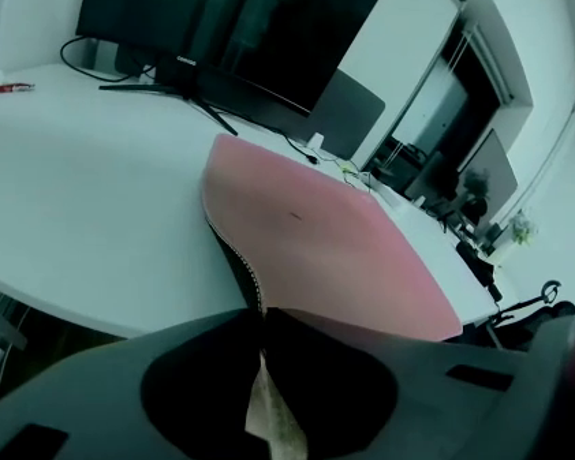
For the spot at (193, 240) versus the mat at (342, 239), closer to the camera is the spot at (193, 240).
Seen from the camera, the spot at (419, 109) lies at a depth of 102.0 cm.
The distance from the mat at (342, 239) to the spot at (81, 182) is 32.7 cm.
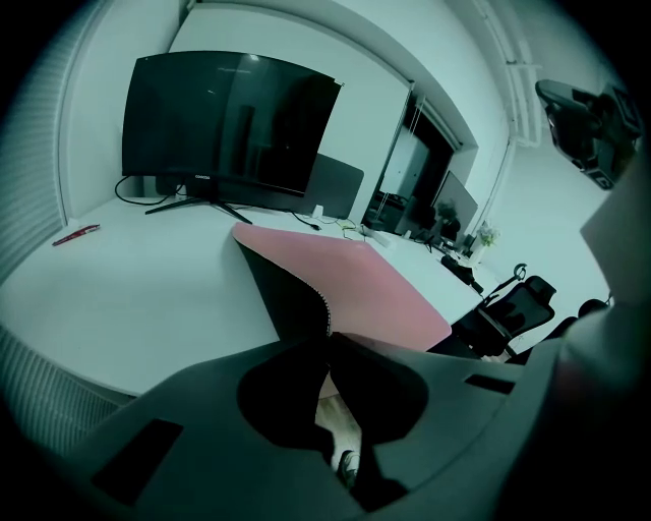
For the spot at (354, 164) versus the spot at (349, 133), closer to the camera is the spot at (349, 133).
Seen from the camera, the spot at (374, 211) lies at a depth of 114.3 cm.
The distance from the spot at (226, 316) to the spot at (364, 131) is 102.7 cm.
